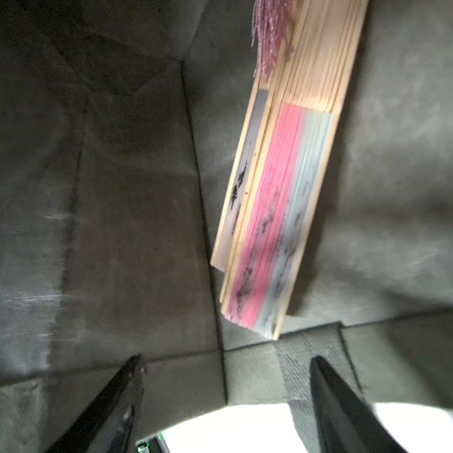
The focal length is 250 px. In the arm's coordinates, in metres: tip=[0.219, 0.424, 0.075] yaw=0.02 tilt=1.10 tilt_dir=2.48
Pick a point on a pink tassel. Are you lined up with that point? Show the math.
Pink tassel: pixel (271, 35)
Spot straight below the gripper: (323, 343)
Offset right in the picture: about -0.007 m
Offset up in the picture: about 0.151 m
Picture right, in the arm's axes = (cos(yaw), sin(yaw)) = (cos(0.02), sin(0.02)) = (1.000, 0.020)
Picture up, in the arm's axes = (-sin(yaw), cos(yaw)) = (-0.020, 1.000)
Move = offset right * picture right + offset up * picture up = -0.007 * (1.000, 0.020) + 0.151 * (-0.020, 1.000) = (-0.010, 0.151) m
New position = tip + move = (0.219, 0.424) + (-0.010, 0.151) = (0.209, 0.575) m
Length of the move = sqrt((-0.010)^2 + 0.151^2) = 0.151 m
Lined up (within 0.02 m)? 0.151 >= 0.02, so no
